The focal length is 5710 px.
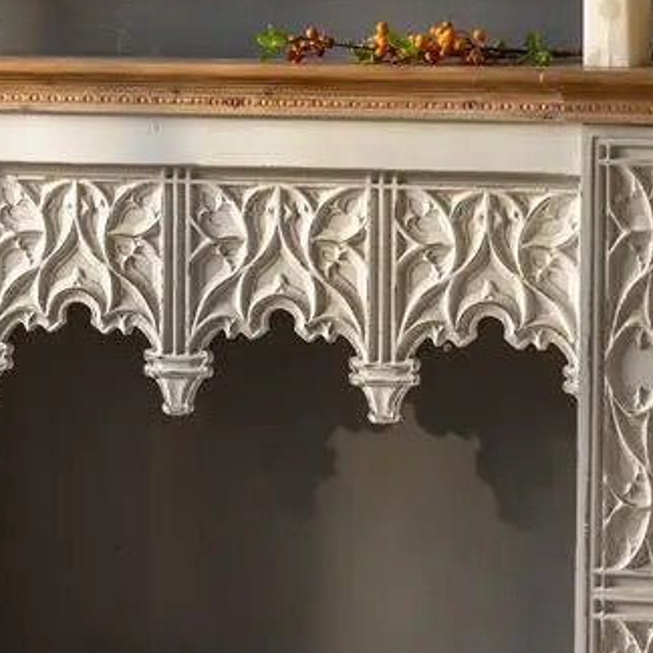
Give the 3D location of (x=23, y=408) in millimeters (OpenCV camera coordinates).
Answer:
(-426, 115, 8009)

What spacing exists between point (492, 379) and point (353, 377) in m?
0.45

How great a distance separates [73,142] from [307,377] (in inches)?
22.4

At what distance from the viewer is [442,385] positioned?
7641mm

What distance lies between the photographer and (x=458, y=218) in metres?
7.14

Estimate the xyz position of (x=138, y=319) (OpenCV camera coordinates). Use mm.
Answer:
(-244, -9, 7397)

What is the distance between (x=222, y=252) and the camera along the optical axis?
7.32 meters

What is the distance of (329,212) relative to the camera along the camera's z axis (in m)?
7.23

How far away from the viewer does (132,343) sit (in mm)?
7909

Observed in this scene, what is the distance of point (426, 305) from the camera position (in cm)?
716

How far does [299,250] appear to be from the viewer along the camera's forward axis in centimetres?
726

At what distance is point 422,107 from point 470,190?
12 centimetres

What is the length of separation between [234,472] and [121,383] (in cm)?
22

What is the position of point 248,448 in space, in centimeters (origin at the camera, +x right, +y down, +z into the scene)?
(-11, 17, 782)

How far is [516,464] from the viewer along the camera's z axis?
759cm

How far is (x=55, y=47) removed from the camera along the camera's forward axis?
7.87 m

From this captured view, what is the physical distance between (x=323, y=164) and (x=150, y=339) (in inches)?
22.7

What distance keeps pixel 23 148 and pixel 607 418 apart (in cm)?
92
